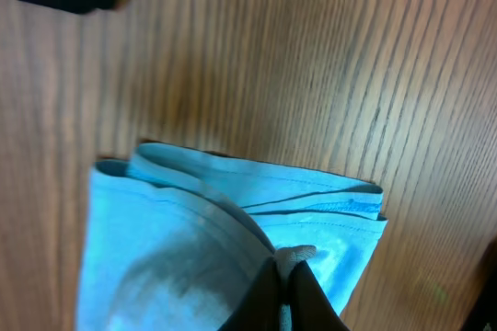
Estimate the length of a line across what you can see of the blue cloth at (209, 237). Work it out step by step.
Actual size: about 19.8 cm
Endpoints: (86, 237), (379, 237)
Apparent size = 379 - 86 = 293 px
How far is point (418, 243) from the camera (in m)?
0.253
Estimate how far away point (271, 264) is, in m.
0.085
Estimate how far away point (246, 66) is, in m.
0.170
